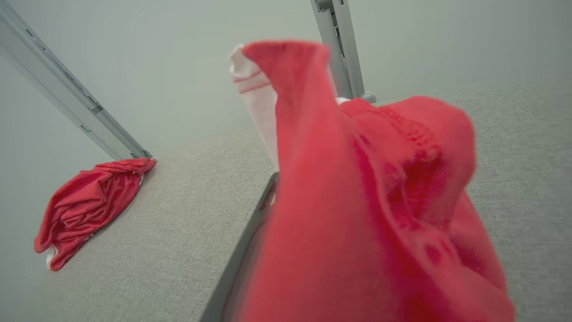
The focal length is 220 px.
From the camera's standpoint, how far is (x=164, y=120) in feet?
2.986

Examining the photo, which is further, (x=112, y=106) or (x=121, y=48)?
(x=112, y=106)

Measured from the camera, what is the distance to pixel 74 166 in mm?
852

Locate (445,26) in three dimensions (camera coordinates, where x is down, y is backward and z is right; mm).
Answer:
(-282, -453, 337)

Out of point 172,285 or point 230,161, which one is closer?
point 172,285

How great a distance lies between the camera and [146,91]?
827 mm

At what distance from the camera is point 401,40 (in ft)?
1.626

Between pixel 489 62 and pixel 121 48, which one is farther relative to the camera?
pixel 121 48

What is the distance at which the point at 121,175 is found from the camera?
1.308ft

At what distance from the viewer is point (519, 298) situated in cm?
11.5

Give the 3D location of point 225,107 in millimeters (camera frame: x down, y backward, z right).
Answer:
(-183, -780, -212)

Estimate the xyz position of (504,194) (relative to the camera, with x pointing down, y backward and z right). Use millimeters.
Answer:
(26, -157, 162)

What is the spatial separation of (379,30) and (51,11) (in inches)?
40.73

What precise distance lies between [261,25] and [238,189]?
18.80 inches

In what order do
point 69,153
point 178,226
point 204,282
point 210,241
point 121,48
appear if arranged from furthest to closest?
point 69,153, point 121,48, point 178,226, point 210,241, point 204,282

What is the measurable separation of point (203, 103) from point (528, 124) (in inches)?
31.88

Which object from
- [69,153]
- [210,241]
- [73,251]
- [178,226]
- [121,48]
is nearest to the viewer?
[210,241]

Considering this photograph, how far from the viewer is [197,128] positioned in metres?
0.892

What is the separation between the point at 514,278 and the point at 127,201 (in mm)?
490

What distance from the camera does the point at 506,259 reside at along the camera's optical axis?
0.130 meters

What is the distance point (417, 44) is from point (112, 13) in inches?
33.60

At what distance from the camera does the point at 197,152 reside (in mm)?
441

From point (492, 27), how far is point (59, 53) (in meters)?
1.350
